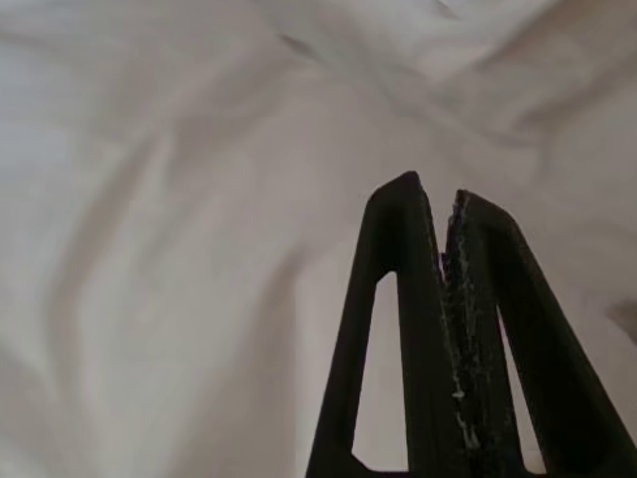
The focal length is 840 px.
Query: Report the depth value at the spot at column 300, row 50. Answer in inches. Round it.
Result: 22
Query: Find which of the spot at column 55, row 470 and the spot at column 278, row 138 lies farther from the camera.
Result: spot at column 278, row 138
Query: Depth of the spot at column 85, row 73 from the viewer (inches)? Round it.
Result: 20
